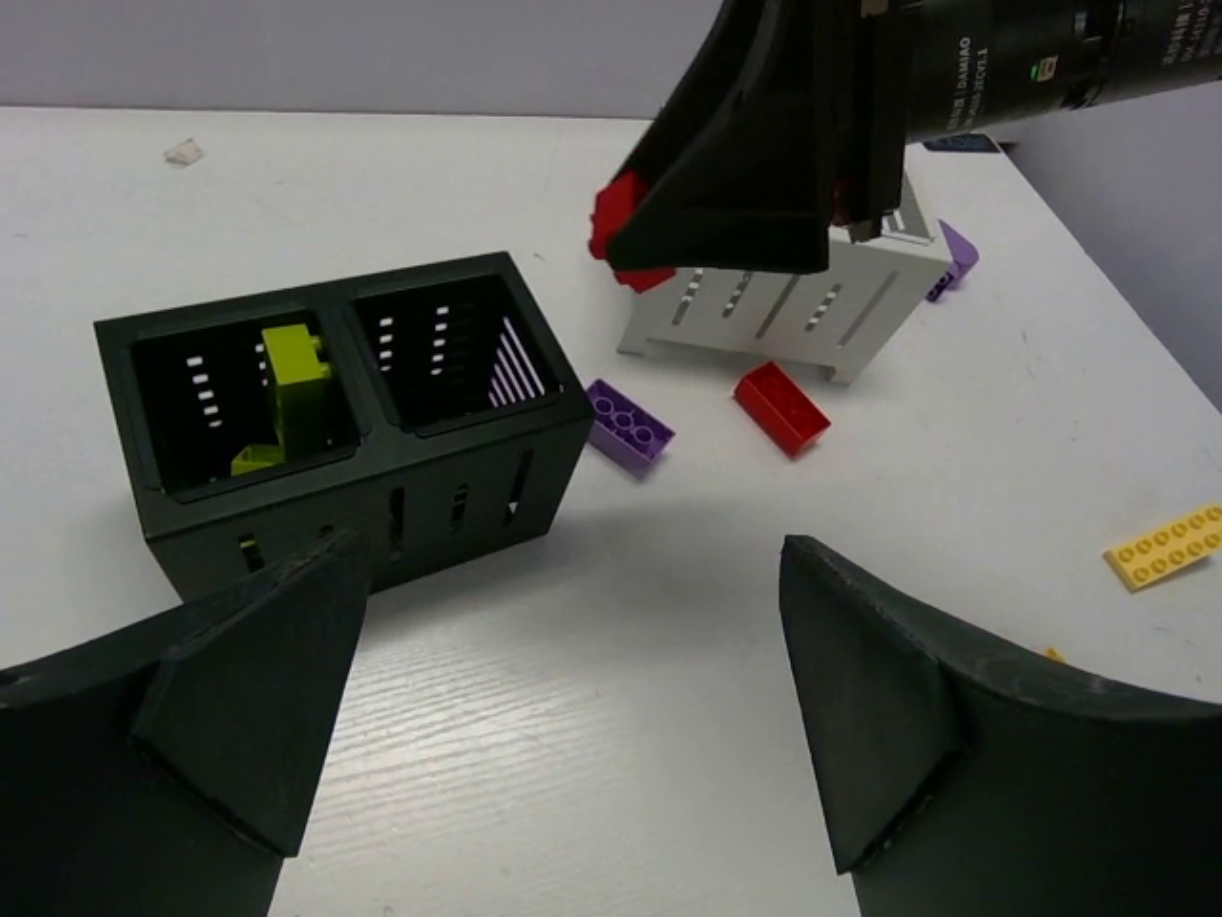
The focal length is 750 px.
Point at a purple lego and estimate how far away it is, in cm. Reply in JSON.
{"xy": [629, 423], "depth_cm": 48.7}
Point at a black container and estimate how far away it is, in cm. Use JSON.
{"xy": [365, 480], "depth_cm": 30.3}
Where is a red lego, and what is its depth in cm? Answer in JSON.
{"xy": [781, 405], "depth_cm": 52.9}
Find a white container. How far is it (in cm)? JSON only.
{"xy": [764, 316], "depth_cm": 51.5}
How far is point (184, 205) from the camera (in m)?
0.518
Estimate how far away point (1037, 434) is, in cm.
60.4
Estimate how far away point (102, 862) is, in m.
0.073
